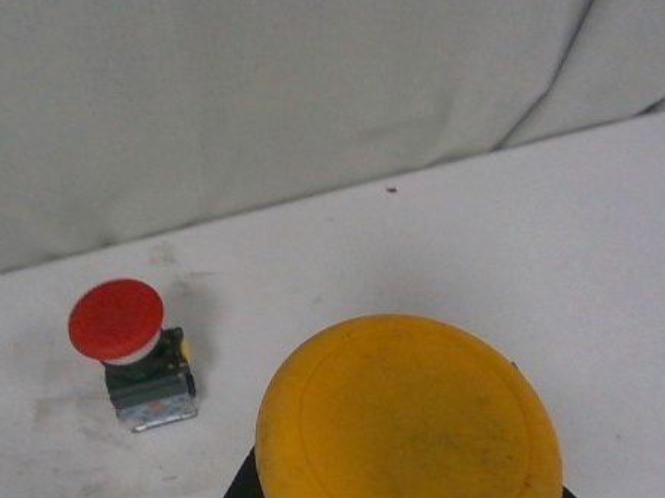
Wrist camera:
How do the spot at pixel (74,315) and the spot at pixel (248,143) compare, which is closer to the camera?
the spot at pixel (74,315)
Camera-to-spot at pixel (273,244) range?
35.3 cm
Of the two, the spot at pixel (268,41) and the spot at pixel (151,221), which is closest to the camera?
the spot at pixel (268,41)
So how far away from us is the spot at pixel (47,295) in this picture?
33.2 cm
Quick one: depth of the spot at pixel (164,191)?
32.7 cm
